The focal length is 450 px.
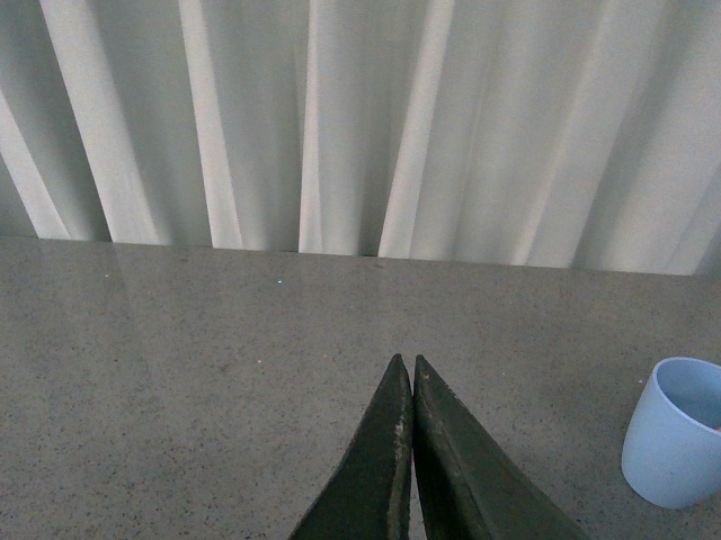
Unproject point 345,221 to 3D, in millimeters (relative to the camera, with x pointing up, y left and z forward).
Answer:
(80, 21, 647)

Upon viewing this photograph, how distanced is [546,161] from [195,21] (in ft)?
1.491

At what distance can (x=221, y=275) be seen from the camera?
62.7cm

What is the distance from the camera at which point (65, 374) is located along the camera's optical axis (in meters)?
0.454

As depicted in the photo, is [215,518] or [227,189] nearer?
[215,518]

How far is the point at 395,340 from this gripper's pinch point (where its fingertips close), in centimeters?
42.1

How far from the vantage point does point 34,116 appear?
580 mm

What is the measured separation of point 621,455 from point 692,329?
0.263m

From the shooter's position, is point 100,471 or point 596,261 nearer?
point 100,471

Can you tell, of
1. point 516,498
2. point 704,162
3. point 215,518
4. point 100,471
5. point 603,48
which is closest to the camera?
point 516,498

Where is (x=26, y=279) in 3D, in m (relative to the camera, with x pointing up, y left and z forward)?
(-0.004, 0.451, 0.602)

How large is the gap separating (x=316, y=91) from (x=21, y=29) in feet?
1.181

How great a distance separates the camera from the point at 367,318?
55.1 centimetres

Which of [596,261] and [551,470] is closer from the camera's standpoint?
[551,470]

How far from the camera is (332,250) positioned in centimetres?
67.6

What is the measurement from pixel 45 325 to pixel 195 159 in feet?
0.916

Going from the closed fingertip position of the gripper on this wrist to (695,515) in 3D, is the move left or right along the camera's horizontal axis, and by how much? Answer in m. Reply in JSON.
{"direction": "right", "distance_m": 0.252}

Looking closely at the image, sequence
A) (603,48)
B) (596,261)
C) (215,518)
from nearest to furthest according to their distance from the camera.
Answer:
1. (215,518)
2. (603,48)
3. (596,261)

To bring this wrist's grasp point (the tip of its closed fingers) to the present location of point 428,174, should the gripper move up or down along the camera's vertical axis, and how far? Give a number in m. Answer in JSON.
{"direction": "up", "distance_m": 0.157}

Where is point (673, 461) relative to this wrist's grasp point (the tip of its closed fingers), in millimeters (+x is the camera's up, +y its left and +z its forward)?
(-112, -216, 219)

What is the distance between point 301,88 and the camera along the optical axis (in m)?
0.572

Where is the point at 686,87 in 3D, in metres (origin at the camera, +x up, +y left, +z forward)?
(0.224, -0.385, 0.525)

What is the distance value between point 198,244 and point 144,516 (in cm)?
45.4

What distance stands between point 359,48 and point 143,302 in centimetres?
40.4

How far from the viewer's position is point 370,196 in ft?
2.116

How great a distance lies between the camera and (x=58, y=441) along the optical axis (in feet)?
1.263

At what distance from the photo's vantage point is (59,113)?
0.593m
